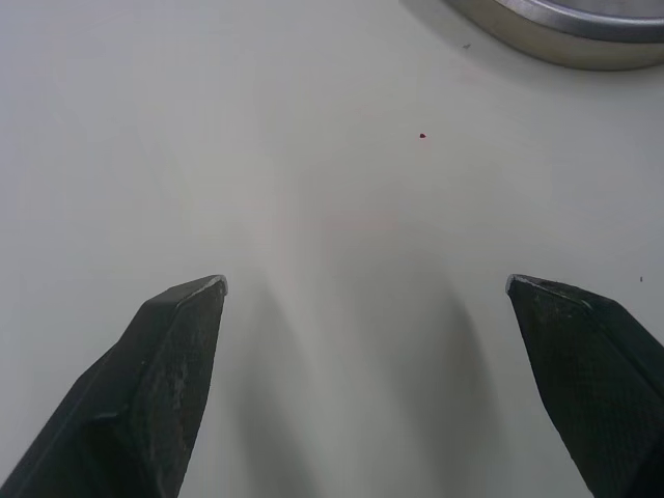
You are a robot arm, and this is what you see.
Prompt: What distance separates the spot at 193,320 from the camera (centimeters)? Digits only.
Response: 7.8

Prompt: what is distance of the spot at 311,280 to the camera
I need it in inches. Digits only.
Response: 5.0

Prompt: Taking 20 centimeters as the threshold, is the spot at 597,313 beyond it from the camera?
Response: No.

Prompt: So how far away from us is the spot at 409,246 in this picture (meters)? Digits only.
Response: 0.127

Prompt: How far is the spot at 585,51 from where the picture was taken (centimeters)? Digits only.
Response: 14.3

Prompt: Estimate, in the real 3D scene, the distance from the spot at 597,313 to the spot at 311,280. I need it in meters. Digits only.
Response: 0.077

